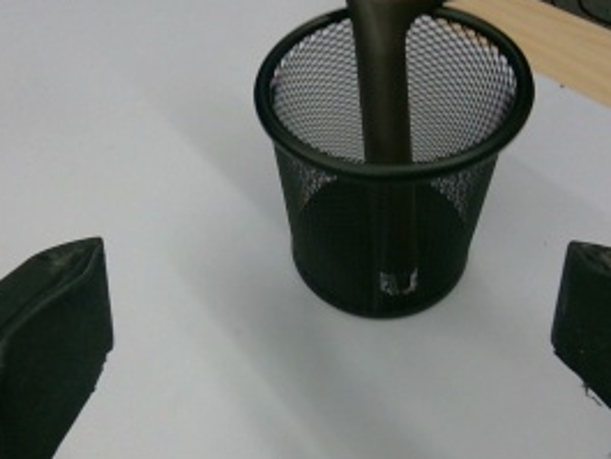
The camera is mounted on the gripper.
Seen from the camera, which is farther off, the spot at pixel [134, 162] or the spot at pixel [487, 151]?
the spot at pixel [134, 162]

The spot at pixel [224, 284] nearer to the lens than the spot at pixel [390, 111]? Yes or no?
no

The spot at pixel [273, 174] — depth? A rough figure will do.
28 cm

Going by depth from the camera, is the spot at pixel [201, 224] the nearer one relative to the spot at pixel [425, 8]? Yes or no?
no

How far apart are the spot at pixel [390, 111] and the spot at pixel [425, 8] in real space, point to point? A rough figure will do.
4 cm

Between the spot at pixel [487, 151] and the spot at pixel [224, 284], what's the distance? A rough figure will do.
14 cm

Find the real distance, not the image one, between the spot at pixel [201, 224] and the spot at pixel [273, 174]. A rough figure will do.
5 cm

